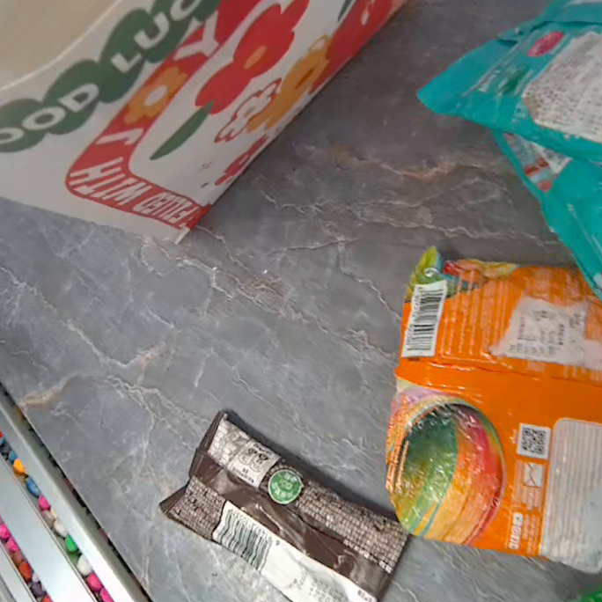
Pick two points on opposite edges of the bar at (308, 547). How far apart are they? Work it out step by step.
True size ≈ 11.2 cm
Edge pixels: (189, 469), (383, 596)
Size in pixels = √((383 - 189)² + (596 - 469)²) = 232 px
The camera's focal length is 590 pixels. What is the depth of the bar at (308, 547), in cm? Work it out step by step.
Distance = focal length · true size / size in pixels = 590 · 11.2 / 232 = 28.5 cm
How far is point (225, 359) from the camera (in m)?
0.340
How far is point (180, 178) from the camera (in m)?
0.292
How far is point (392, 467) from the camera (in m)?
0.262
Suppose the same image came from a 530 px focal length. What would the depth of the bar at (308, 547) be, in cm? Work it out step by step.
Distance = focal length · true size / size in pixels = 530 · 11.2 / 232 = 25.6 cm
